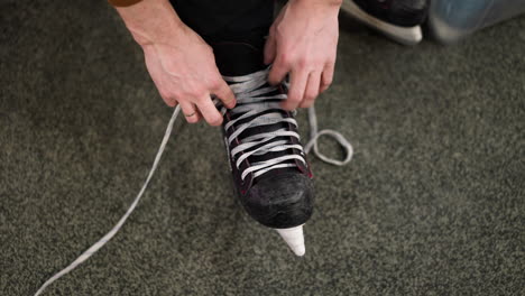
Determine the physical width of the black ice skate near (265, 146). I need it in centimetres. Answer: I'd estimate 9.5 cm.
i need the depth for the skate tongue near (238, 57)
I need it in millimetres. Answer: I'd estimate 926 mm.
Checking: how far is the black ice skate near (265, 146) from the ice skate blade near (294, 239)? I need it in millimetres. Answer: roughly 133 mm
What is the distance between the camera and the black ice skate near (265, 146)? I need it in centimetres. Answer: About 94.7 cm.
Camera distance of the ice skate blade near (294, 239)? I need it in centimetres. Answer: Depth: 97.0 cm.
